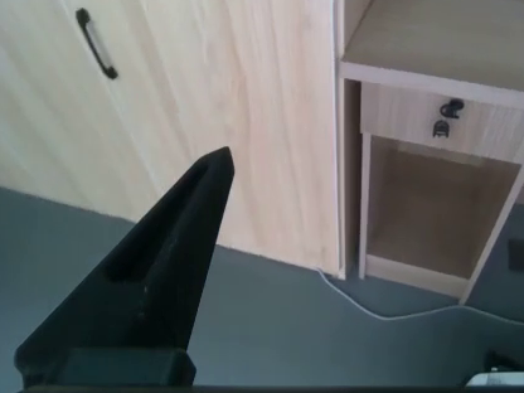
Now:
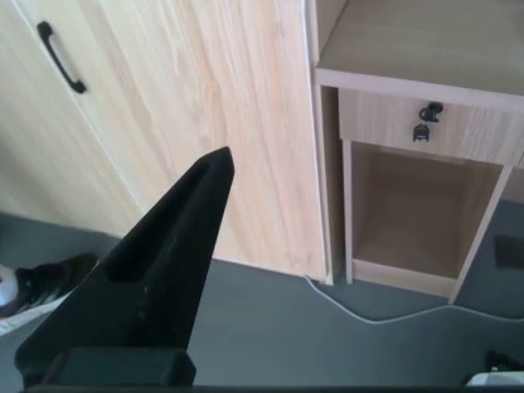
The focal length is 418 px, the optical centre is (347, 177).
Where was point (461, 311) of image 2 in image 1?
[472, 312]
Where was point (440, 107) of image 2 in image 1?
[461, 104]
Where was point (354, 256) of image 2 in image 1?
[368, 252]
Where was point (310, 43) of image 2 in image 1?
[336, 36]
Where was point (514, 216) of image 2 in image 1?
out of view
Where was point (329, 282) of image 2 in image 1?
[342, 277]
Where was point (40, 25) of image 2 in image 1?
[79, 12]
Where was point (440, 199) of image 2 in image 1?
[455, 200]
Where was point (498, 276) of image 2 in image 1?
[510, 279]
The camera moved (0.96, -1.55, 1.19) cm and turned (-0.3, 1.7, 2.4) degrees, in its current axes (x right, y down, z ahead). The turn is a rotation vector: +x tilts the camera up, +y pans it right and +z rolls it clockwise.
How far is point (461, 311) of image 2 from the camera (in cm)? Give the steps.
Same point in image 1: (472, 312)
Lens distortion: small
With the camera's turn undone = (472, 312) rotated by (0.3, -1.7, -2.4) degrees = (464, 303)
Disparity in y = 303 - 311 = -8 px, too small to triangulate
Estimated depth: about 104.1 cm
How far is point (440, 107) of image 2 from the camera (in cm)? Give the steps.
Same point in image 1: (461, 104)
Lens distortion: small
With the camera's turn undone = (461, 104) rotated by (0.3, -1.7, -2.4) degrees = (445, 98)
Disparity in y = 98 - 107 = -9 px, too small to triangulate
Estimated depth: about 59.3 cm
